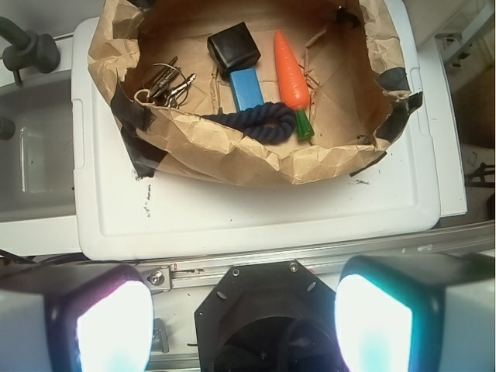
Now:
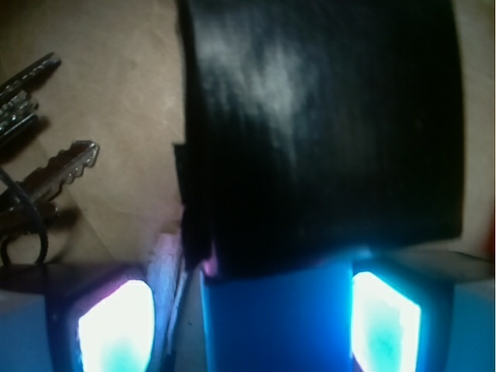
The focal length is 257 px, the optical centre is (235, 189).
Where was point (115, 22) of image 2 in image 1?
[181, 51]
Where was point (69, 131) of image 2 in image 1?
[180, 73]
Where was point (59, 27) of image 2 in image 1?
[170, 55]
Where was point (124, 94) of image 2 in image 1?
[188, 63]
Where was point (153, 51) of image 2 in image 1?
[191, 54]
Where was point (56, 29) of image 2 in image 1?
[170, 56]
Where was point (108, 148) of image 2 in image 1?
[189, 73]
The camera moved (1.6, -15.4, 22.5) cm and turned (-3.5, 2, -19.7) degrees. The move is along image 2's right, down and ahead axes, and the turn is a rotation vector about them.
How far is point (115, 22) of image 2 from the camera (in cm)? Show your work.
In image 1: (181, 51)
Lens distortion: too large to triangulate
Depth by eye ≈ 5.6 cm
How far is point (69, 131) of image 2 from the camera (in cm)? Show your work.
In image 1: (180, 73)
Lens distortion: too large to triangulate
Depth by eye ≈ 5.6 cm
